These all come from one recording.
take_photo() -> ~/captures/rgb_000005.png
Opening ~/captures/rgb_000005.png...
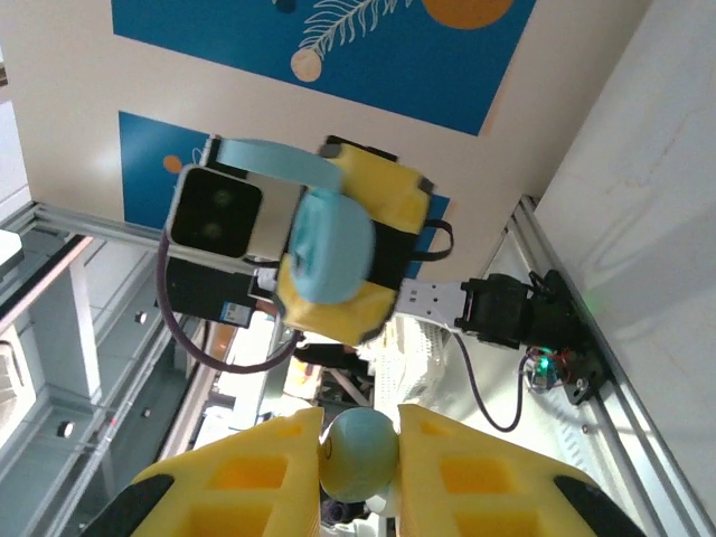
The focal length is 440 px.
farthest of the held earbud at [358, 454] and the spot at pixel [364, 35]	spot at pixel [364, 35]
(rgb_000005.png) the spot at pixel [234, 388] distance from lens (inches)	139.2
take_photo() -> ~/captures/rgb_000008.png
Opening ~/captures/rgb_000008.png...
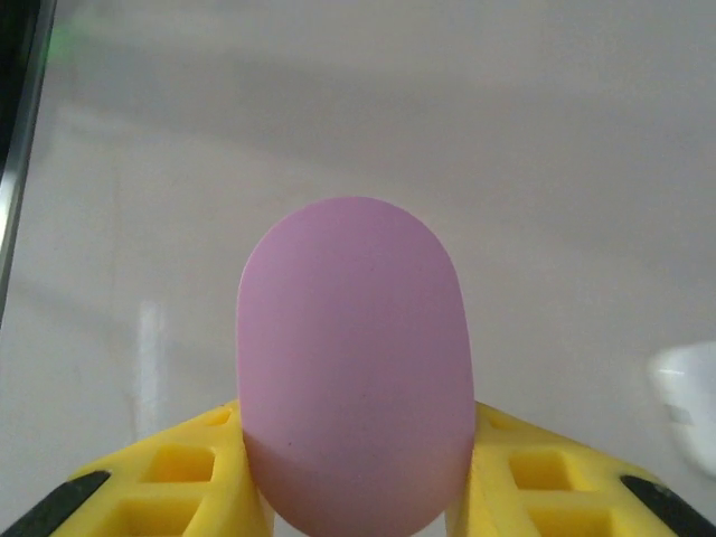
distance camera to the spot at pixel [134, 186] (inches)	10.3
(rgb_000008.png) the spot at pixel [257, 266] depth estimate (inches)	3.0
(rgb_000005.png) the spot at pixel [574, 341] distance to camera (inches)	21.6
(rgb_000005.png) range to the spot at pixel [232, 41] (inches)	26.9
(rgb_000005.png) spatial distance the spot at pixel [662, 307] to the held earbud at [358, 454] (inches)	18.7
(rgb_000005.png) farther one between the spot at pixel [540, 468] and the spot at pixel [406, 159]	spot at pixel [406, 159]
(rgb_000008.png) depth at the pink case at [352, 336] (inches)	2.8
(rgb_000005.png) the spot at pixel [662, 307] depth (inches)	17.3
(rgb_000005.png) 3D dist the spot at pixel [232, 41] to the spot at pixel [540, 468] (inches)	30.0
